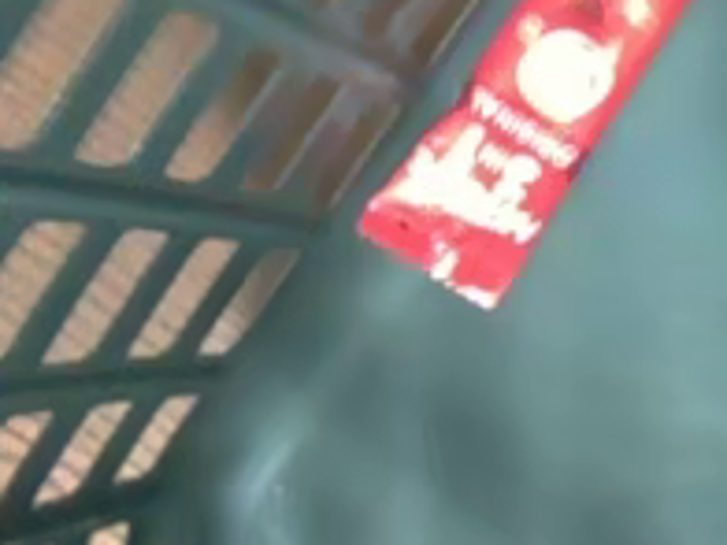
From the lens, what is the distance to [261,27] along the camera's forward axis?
0.633ft

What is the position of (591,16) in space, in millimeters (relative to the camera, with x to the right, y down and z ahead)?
(46, -52, 240)

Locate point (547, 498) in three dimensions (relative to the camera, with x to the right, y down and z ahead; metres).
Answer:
(0.039, 0.048, 0.258)

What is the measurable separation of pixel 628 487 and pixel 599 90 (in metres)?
0.084

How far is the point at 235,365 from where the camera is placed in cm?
26.7

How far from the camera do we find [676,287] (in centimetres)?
24.8

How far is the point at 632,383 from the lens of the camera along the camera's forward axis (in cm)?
25.1

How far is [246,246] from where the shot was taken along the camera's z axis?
239 millimetres

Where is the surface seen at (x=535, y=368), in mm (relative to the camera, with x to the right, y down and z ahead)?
(37, 21, 257)

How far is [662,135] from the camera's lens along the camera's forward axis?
0.247 m

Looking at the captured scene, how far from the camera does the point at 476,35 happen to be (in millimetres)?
250

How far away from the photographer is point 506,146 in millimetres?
249

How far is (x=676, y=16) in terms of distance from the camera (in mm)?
243
